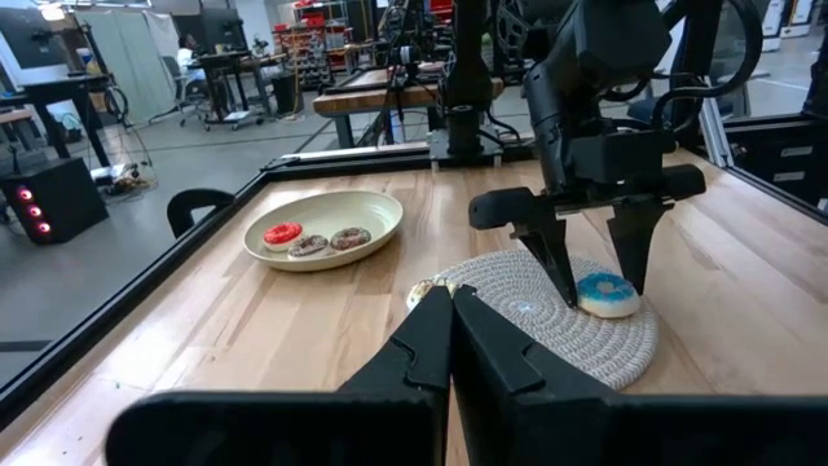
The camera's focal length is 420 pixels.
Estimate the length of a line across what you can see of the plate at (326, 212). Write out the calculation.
Actual size ≈ 19.3 cm
Opposite edges: (246, 247), (401, 216)
Size in the image = √((401 − 246)² + (247 − 216)²) = 158 px
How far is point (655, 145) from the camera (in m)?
0.301
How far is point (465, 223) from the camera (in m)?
0.549
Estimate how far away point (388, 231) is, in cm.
49.4
